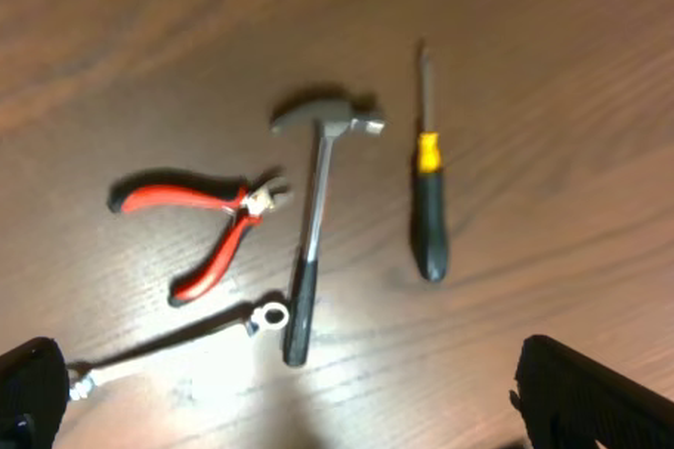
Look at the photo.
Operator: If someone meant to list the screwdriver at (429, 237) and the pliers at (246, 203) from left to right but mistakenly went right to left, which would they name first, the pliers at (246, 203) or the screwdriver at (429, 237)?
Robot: The screwdriver
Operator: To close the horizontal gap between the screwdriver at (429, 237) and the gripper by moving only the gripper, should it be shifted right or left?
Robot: Right
